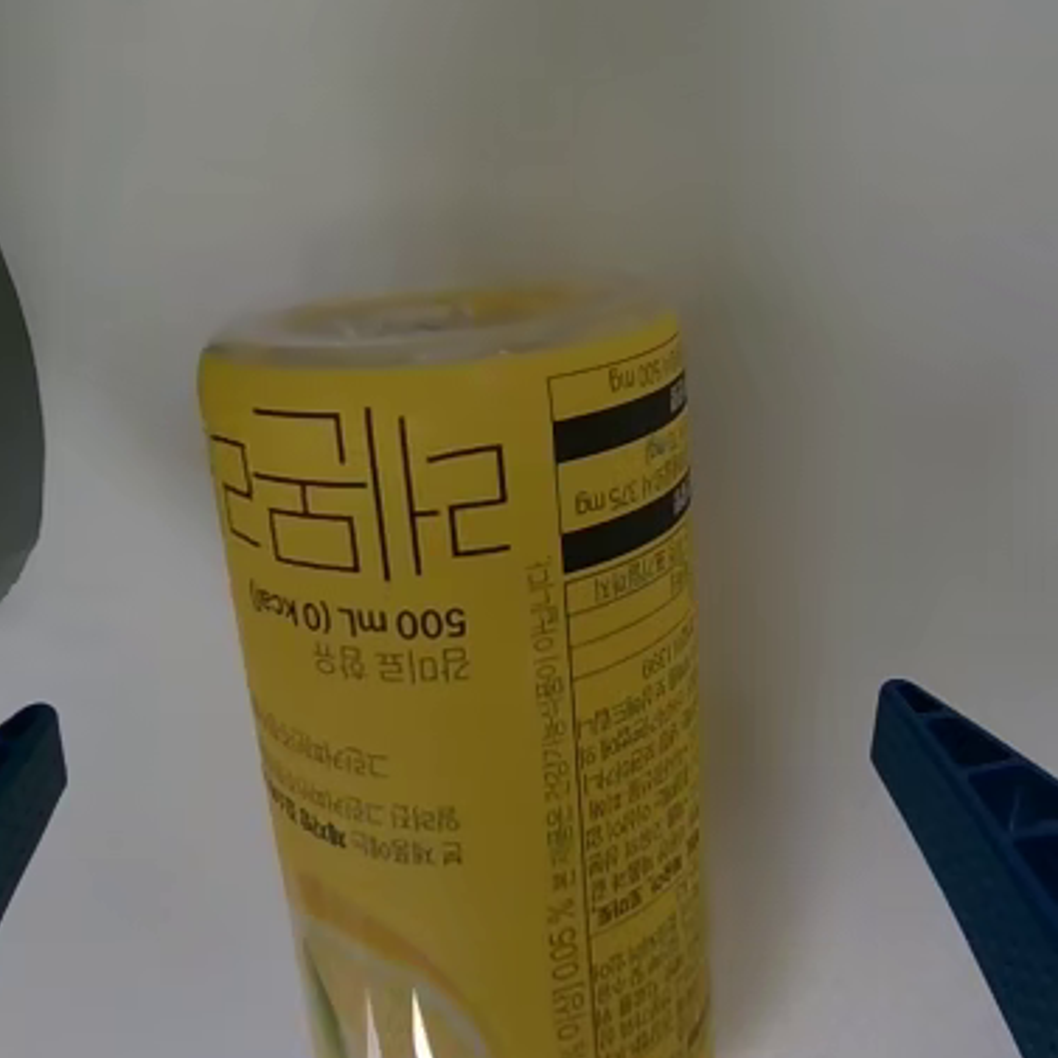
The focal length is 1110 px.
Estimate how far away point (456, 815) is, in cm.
12.9
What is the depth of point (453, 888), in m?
0.132
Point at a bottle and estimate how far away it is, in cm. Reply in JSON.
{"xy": [475, 798], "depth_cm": 12.8}
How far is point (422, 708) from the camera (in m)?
0.125
